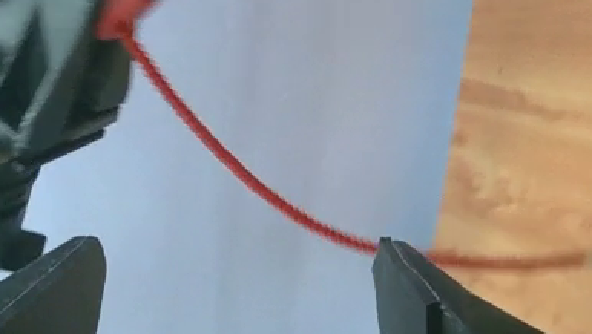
The actual distance between the spot at pixel <17, 172> and the spot at pixel <36, 121> is close to 62 mm.
By my estimate, the spot at pixel <348, 0> is 722 mm from the camera.
Of the spot at pixel <36, 121> and the spot at pixel <17, 172>, the more remote from the camera is the spot at pixel <17, 172>.
